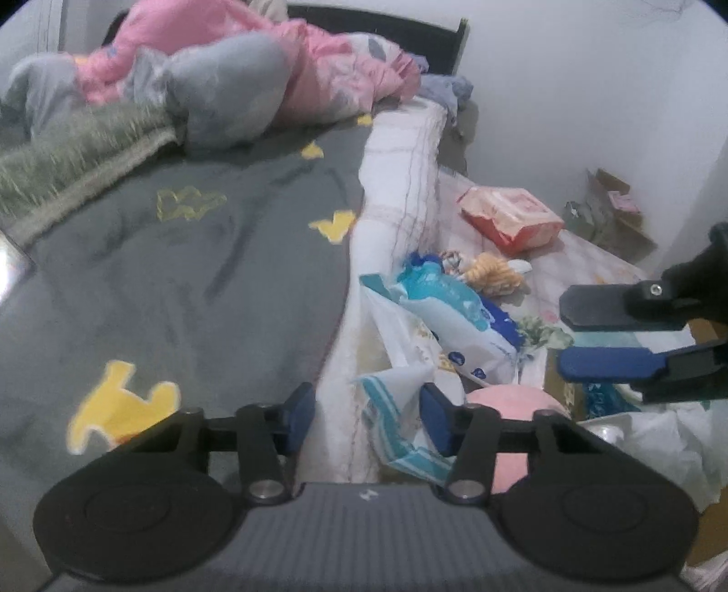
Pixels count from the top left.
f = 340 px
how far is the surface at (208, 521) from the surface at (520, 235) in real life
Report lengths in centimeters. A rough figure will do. 47 centimeters.
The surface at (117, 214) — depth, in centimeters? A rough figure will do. 26 centimeters.
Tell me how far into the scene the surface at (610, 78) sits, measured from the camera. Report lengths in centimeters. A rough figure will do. 117 centimeters.
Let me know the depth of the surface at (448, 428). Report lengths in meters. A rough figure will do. 0.10 meters.
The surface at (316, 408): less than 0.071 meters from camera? Nope.
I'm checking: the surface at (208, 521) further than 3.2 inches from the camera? Nope.
